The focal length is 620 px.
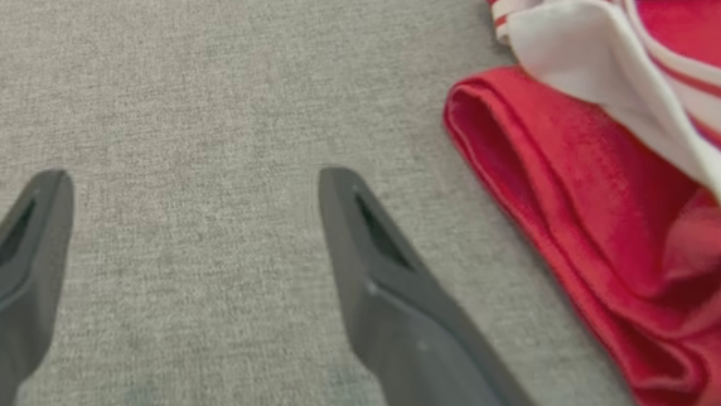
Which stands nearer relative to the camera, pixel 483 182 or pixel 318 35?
pixel 483 182

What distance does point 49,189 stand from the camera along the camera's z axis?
0.284 ft

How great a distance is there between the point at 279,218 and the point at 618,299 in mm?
80

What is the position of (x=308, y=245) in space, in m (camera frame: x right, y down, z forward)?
(-0.014, 0.011, 0.164)

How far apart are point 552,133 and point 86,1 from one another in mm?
178

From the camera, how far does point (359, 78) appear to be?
0.666 feet

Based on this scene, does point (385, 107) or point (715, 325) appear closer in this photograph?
point (715, 325)

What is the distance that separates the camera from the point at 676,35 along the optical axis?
17.4cm

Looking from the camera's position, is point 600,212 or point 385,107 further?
point 385,107

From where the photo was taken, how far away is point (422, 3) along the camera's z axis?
0.231 meters

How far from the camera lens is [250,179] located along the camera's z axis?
0.175 metres

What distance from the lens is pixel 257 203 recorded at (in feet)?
0.559

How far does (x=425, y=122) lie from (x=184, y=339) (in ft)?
0.313

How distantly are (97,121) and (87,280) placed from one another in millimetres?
58

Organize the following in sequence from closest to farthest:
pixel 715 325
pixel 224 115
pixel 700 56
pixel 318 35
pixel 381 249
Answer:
pixel 381 249 → pixel 715 325 → pixel 700 56 → pixel 224 115 → pixel 318 35

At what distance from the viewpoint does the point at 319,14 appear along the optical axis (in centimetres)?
22.4

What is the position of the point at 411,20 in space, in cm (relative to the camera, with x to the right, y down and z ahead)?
(1.8, -6.4, 22.3)

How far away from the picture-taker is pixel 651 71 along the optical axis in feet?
0.480

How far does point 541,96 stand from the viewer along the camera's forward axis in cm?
17.0

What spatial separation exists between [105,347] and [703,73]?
148 mm

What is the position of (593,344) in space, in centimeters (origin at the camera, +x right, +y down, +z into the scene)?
(5.1, 3.2, 15.8)

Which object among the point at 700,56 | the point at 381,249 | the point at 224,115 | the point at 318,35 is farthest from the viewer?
the point at 318,35

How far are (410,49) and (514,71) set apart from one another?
0.045m
